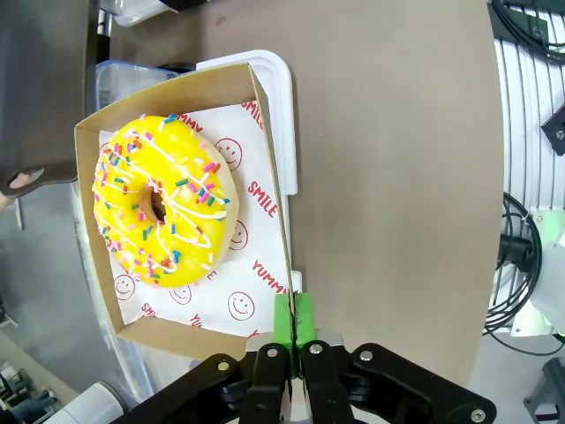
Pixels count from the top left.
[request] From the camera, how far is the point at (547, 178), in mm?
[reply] 399
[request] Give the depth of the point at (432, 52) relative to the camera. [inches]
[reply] 12.2
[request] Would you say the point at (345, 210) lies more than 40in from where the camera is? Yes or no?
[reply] no
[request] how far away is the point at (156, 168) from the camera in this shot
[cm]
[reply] 15.1
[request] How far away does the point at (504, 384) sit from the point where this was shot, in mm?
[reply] 983
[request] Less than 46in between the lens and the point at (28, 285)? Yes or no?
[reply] no
